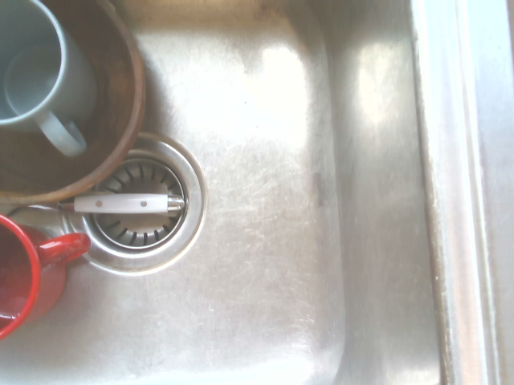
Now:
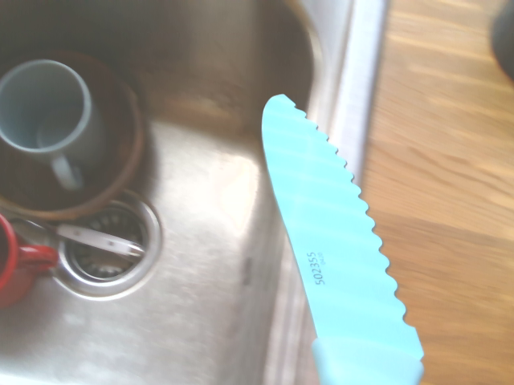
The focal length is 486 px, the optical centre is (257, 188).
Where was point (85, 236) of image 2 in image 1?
[109, 204]
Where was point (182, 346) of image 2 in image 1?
[267, 297]
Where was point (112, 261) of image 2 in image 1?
[148, 221]
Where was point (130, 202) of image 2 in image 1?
[148, 147]
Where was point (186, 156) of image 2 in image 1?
[198, 69]
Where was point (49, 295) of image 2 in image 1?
[91, 283]
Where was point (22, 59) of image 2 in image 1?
out of view
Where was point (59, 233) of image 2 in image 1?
[76, 209]
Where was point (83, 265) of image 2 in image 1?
[117, 235]
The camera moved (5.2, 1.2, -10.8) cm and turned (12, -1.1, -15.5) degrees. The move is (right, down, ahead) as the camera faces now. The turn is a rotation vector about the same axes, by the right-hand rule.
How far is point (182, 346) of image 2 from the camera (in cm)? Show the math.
In image 1: (267, 297)
Lens distortion: small
Without the rotation = (267, 297) rotated by (-12, 1.1, 15.5) degrees = (231, 410)
Shift in y = 410 − 346 = 64 px
Pixels from centre = 410 − 188 = 222 px
Depth = (focal length × move down − pixels from centre × move ahead) / shift = (486 × 1.2 − 222 × (-10.8)) / 64 = (583.2 − (-2397.6)) / 64 = 2980.8 / 64 = 46.6 cm
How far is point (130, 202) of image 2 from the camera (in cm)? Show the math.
In image 1: (148, 147)
Lens distortion: small
Without the rotation = (148, 147) rotated by (-12, 1.1, 15.5) degrees = (159, 222)
Shift in x = 159 − 130 = 29 px
Pixels from centre = 159 − 257 = -98 px
Depth = (focal length × move right − pixels from centre × move ahead) / shift = (486 × 5.2 − (-98) × (-10.8)) / 29 = (2527.2 − 1058.4) / 29 = 1468.8 / 29 = 50.6 cm
